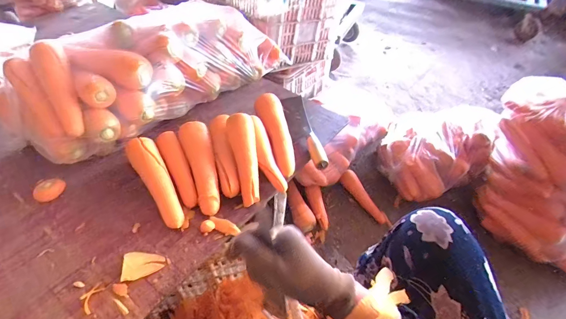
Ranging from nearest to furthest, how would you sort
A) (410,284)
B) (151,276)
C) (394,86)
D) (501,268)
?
1. (410,284)
2. (151,276)
3. (501,268)
4. (394,86)

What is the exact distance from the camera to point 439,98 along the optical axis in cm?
139.2

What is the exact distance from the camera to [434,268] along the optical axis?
0.40 metres

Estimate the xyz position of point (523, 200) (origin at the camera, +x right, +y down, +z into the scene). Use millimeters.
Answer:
(635, 107, 803)

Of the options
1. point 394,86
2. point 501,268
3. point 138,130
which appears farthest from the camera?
point 394,86

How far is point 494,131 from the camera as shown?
0.89 m

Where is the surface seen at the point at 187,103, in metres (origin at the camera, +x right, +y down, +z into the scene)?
(-0.220, -0.130, 0.701)

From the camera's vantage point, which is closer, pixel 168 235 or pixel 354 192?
pixel 168 235

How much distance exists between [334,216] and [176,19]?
2.324ft

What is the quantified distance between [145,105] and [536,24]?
2447mm

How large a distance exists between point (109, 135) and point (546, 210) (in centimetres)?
101.2

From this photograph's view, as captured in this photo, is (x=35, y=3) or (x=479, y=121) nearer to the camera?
(x=479, y=121)

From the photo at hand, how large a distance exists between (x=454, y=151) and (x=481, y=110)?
181mm

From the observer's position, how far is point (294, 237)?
1.107 feet

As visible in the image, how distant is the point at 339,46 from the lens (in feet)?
5.59

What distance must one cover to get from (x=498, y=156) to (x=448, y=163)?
125mm

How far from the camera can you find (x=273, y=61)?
31.05 inches

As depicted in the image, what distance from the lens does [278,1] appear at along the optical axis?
82.3 centimetres

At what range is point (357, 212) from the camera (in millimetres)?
986

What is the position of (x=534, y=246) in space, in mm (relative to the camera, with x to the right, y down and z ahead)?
(675, 234, 815)

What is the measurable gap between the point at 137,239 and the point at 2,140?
16.53 inches

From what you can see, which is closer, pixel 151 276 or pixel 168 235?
pixel 151 276

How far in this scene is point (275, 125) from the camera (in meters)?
0.67
